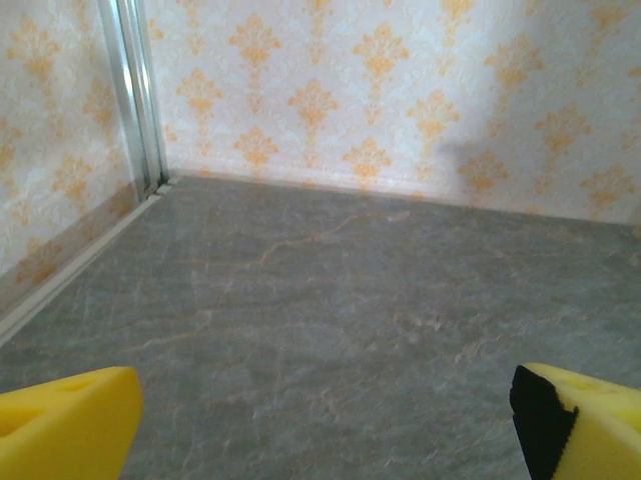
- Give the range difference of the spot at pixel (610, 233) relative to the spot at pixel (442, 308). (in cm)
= 12
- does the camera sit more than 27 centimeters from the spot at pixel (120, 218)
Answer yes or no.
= Yes
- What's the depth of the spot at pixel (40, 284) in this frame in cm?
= 36
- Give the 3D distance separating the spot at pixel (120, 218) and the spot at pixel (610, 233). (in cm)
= 58
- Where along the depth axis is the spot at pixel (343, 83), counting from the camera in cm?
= 45
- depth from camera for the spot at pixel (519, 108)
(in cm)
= 43
